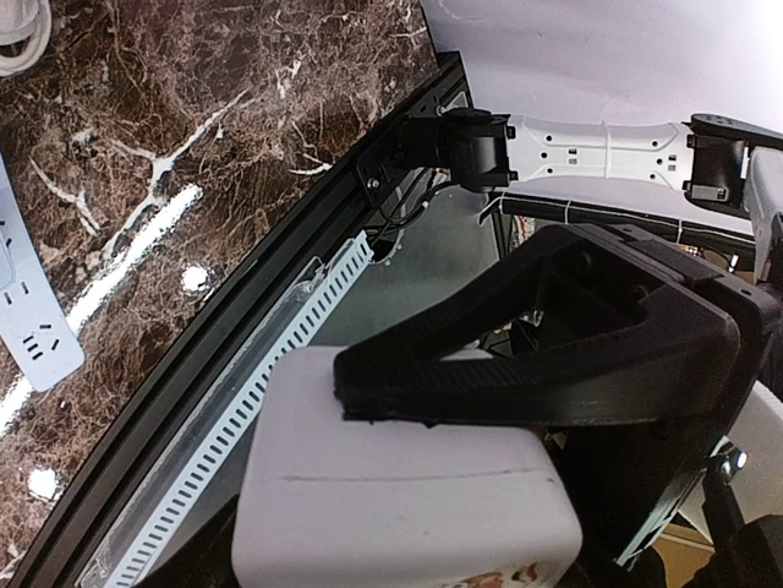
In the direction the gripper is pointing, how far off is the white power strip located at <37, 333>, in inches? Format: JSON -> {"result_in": 4.2}
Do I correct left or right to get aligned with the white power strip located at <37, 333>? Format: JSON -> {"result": "left"}
